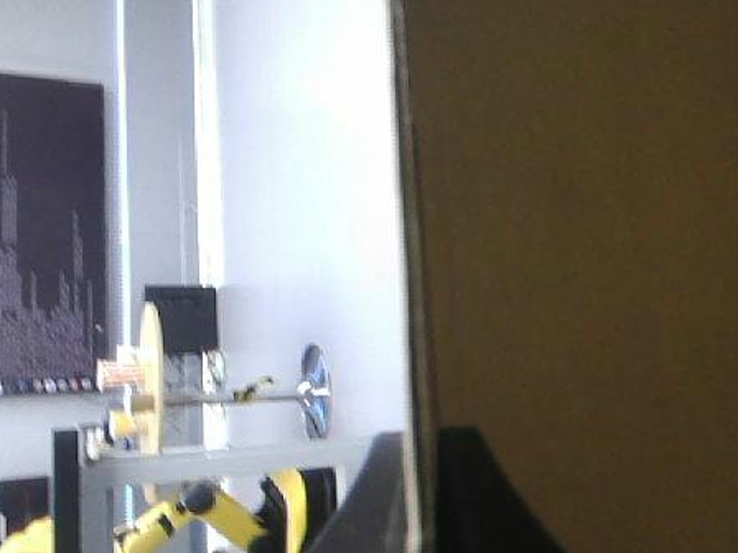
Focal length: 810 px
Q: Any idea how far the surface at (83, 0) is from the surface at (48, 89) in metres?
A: 0.60 meters.
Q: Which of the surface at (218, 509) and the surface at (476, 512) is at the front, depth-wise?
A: The surface at (476, 512).
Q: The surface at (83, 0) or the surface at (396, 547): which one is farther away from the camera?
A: The surface at (83, 0).
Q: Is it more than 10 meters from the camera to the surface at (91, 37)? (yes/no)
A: No.
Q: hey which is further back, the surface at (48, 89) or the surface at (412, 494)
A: The surface at (48, 89).
